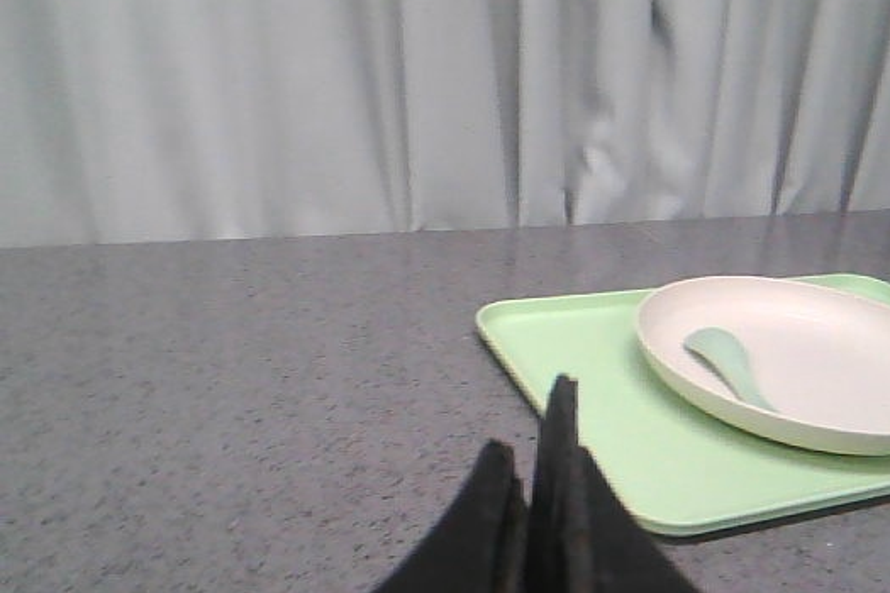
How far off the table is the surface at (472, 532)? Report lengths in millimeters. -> 198 mm
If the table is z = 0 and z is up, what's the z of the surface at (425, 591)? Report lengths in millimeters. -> 202 mm
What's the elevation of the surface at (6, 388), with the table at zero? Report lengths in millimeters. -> 0 mm
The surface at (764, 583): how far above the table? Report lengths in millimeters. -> 0 mm
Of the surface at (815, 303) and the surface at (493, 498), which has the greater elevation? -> the surface at (493, 498)
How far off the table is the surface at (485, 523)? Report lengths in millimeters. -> 198 mm
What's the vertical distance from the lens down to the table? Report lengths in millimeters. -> 258 mm
